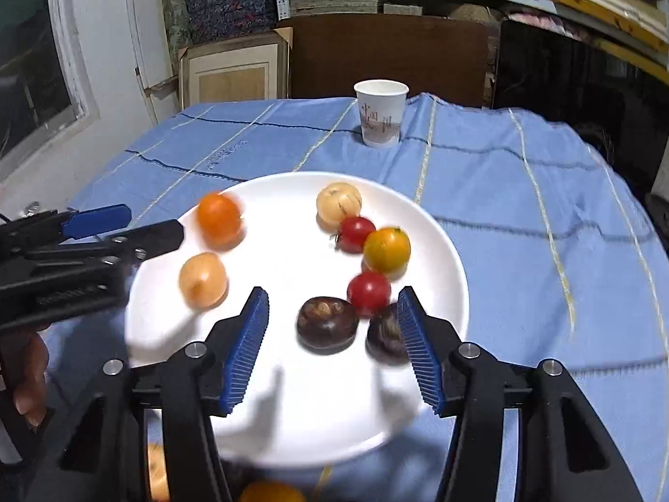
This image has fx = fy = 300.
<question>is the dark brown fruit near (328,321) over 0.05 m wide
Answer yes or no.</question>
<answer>No</answer>
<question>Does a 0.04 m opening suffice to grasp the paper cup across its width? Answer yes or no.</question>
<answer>No</answer>
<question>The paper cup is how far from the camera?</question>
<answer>0.349 m</answer>
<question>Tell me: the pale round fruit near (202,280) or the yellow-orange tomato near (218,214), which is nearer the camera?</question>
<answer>The pale round fruit</answer>
